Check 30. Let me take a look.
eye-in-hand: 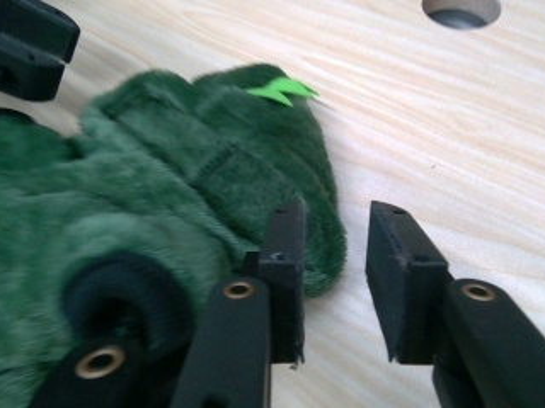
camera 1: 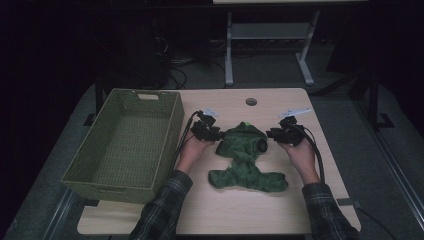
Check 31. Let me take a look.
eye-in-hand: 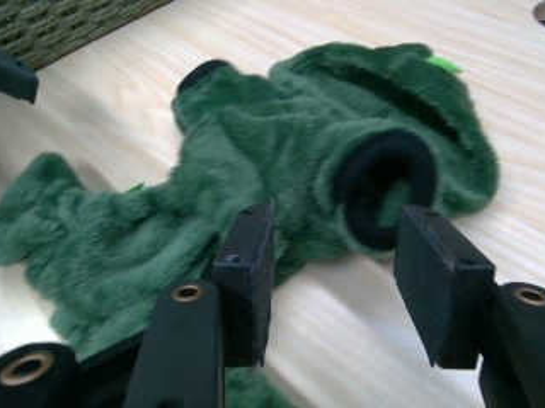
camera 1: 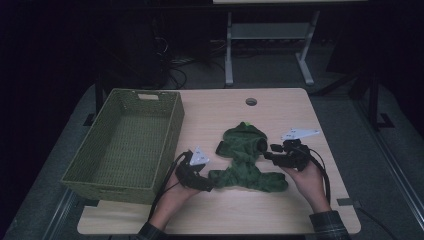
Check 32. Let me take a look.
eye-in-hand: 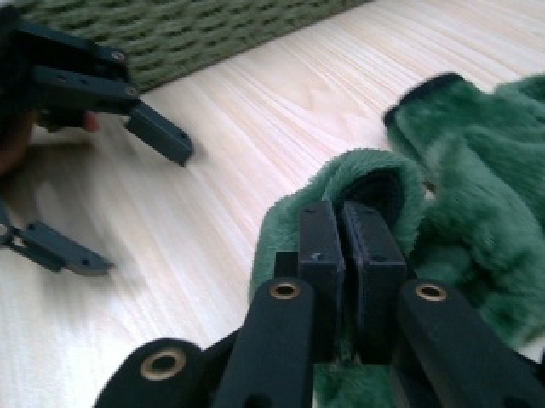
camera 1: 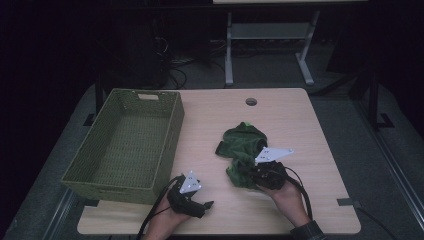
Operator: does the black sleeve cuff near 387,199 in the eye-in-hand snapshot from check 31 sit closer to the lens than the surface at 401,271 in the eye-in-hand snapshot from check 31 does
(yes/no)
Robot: No.
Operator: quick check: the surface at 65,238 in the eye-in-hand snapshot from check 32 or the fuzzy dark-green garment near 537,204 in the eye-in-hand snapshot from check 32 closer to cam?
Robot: fuzzy dark-green garment near 537,204 in the eye-in-hand snapshot from check 32
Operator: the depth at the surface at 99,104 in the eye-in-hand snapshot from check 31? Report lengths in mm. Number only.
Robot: 280
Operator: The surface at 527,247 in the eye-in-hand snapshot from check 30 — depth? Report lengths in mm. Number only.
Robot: 149
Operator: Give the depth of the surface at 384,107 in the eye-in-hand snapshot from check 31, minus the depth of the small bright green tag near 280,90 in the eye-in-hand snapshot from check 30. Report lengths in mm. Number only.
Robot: 61
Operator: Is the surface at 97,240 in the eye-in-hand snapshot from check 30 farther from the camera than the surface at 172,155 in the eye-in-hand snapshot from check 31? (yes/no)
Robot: No.
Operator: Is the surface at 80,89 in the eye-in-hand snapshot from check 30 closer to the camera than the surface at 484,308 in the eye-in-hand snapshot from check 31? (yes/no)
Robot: No.
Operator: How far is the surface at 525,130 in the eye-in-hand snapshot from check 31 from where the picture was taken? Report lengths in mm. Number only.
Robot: 214
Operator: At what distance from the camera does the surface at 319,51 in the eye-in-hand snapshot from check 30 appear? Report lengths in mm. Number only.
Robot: 226
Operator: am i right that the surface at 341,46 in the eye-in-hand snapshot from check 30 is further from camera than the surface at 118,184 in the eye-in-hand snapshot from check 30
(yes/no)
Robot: Yes.
